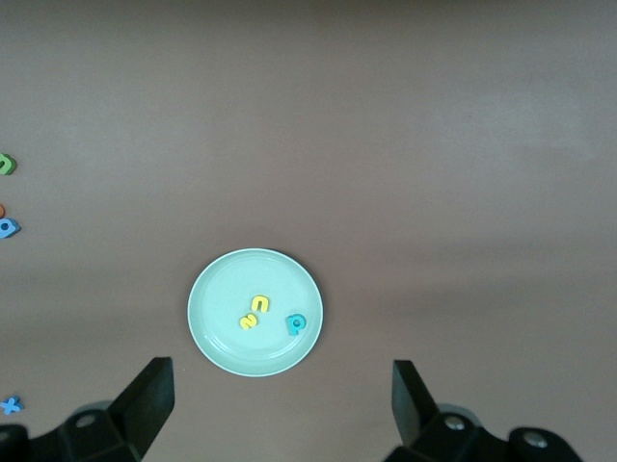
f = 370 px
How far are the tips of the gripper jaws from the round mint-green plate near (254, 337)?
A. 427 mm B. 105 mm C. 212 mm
A

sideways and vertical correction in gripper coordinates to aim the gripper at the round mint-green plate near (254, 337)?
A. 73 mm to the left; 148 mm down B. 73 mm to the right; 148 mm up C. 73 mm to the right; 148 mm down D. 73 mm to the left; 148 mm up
A

